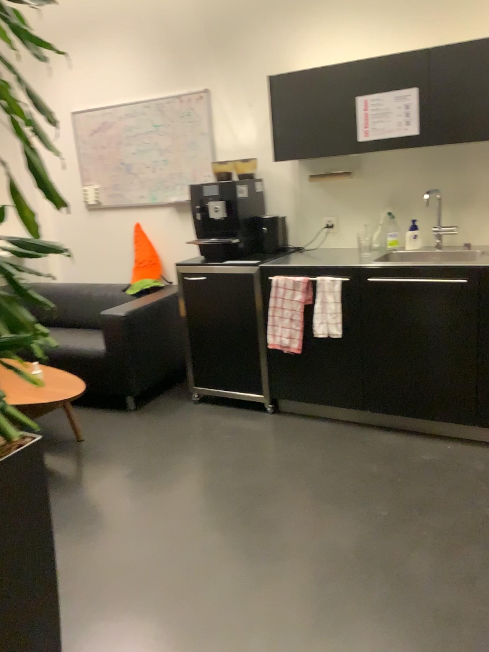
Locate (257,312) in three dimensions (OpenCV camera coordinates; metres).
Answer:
(0.08, -0.08, 3.16)

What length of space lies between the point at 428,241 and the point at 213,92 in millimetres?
1648

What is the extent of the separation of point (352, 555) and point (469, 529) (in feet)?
1.55

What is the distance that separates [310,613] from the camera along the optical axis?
1788mm

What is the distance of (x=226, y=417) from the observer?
3.34 m

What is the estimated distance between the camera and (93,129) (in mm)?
4076

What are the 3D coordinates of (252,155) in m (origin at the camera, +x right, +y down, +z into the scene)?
(0.05, -1.09, 3.56)

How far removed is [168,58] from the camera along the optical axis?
366cm

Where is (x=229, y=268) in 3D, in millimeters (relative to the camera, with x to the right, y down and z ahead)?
(-87, -329, 3163)

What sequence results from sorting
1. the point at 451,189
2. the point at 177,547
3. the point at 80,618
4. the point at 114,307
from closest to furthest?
the point at 80,618 < the point at 177,547 < the point at 451,189 < the point at 114,307

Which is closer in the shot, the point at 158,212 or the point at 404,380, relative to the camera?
the point at 404,380

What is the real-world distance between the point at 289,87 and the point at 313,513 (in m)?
2.18

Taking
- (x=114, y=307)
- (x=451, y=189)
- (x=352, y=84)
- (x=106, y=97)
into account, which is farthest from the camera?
(x=106, y=97)

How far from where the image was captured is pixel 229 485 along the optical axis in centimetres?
257

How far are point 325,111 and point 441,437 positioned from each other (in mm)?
1783

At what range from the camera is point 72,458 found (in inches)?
115

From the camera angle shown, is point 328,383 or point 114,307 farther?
point 114,307

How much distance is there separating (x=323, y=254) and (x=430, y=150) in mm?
826

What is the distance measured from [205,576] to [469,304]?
165 centimetres

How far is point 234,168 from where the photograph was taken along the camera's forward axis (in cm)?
341

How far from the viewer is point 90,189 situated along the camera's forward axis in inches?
166

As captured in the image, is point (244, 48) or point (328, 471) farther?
point (244, 48)

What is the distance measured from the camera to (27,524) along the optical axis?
1.49 m
